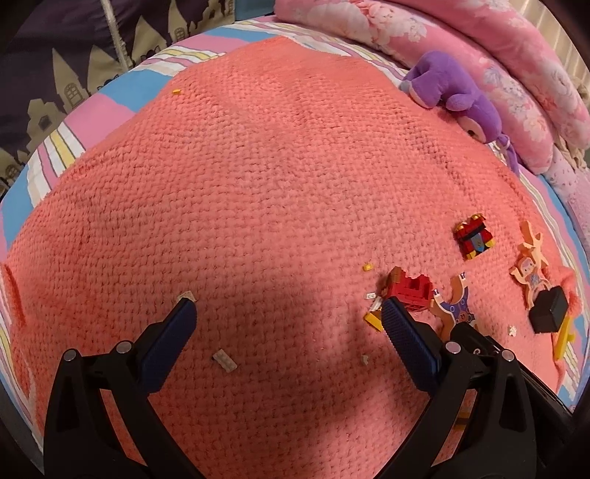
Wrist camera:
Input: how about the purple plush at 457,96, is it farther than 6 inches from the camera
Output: Yes.
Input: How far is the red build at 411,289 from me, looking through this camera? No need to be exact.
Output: It's about 14 centimetres away.
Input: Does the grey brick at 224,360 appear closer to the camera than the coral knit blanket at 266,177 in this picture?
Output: Yes.
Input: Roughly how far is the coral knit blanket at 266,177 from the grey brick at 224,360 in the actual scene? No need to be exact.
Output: About 14 centimetres, straight-line.
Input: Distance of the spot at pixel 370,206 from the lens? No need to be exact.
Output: The camera is 18 centimetres from the spot at pixel 370,206.
